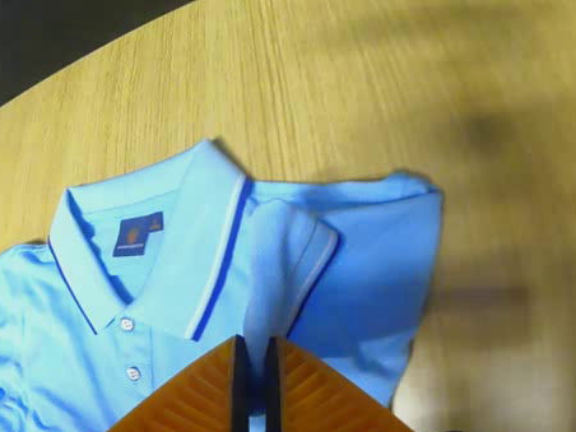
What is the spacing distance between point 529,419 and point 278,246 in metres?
0.154

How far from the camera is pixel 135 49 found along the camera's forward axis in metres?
0.302

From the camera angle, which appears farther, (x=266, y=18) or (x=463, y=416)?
(x=266, y=18)

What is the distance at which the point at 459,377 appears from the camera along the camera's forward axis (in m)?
0.158

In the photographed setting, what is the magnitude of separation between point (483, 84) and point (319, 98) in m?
0.093

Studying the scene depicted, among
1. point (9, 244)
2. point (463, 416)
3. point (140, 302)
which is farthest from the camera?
point (9, 244)

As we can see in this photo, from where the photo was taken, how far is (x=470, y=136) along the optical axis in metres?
0.183

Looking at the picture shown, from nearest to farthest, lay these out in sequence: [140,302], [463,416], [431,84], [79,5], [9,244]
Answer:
[463,416]
[431,84]
[140,302]
[79,5]
[9,244]

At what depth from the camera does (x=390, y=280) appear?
179 millimetres

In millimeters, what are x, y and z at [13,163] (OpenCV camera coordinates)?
(-272, -51, 337)

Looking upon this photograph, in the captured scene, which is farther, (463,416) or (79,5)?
(79,5)

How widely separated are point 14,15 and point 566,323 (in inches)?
16.95

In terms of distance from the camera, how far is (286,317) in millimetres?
174

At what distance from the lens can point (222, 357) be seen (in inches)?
5.18

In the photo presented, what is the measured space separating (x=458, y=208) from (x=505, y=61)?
95 millimetres

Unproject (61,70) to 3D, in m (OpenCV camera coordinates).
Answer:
(-0.229, -0.163, 0.343)

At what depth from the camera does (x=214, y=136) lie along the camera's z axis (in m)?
0.244

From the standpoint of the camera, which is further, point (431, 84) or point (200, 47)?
point (200, 47)

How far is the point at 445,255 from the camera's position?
175 millimetres

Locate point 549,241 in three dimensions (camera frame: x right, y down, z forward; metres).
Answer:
(0.118, 0.017, 0.157)

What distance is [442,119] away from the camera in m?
0.190

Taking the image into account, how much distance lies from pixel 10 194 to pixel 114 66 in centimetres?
17.2

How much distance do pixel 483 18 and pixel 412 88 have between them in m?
0.070
